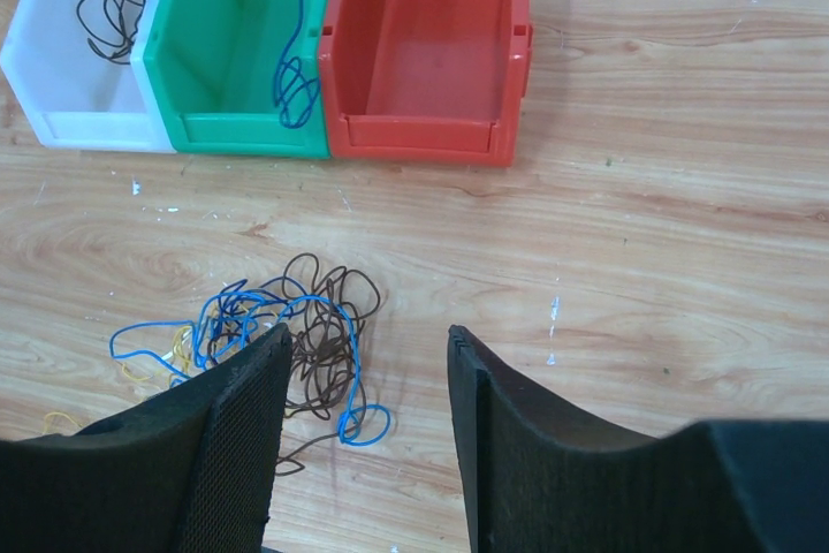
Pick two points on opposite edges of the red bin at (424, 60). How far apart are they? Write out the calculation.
Physical size ~ 12.1 cm
Edges: (320, 72), (525, 84)
Size in the image = sqrt((525 - 320)**2 + (84 - 72)**2) = 205 px
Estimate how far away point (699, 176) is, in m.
0.310
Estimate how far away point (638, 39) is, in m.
0.340
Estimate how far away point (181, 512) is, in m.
0.067
